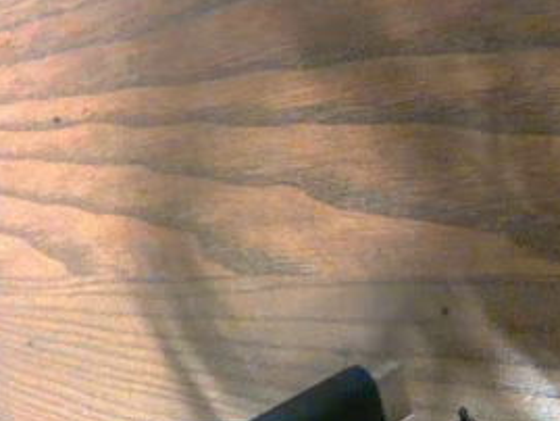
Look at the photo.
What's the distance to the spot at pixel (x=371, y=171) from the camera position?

Depth: 13.3 cm.

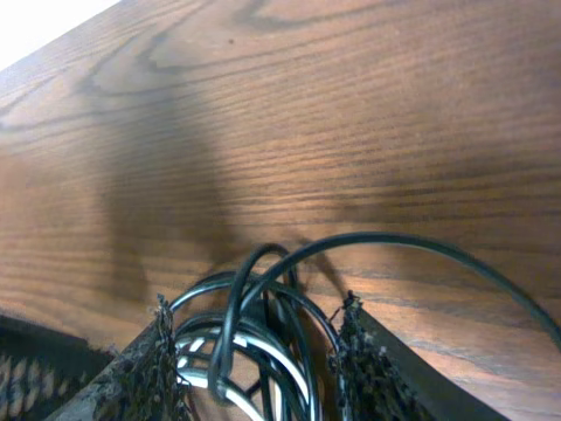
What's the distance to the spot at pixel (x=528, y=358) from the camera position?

Depth: 16.0 cm.

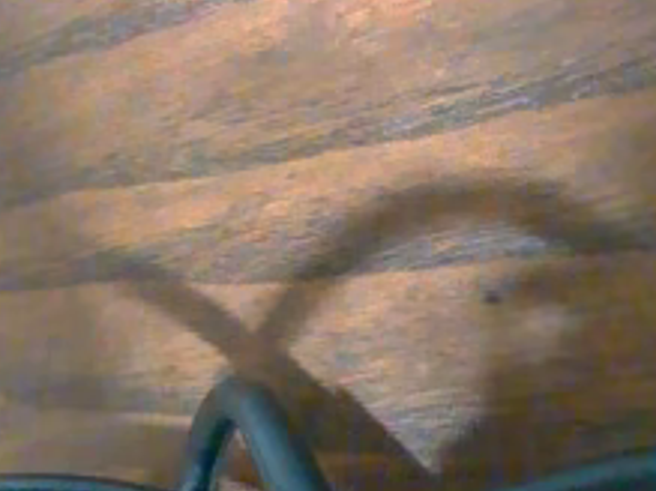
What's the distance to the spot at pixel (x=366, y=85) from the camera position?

Depth: 10.7 cm.

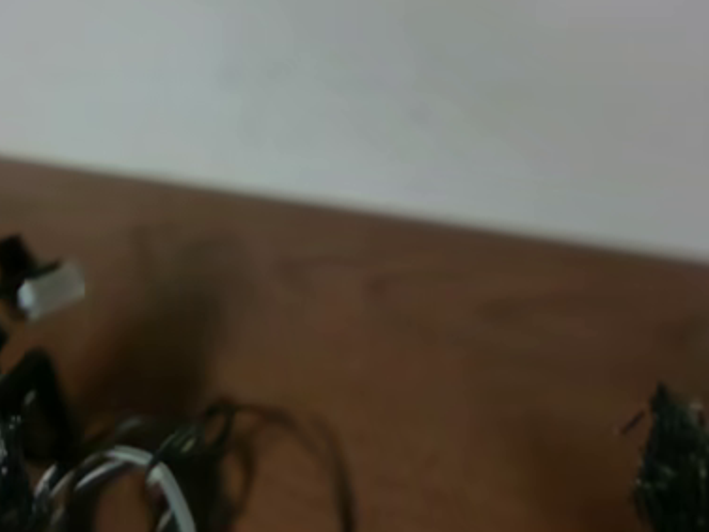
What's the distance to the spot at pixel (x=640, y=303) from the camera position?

Depth: 49.3 cm.

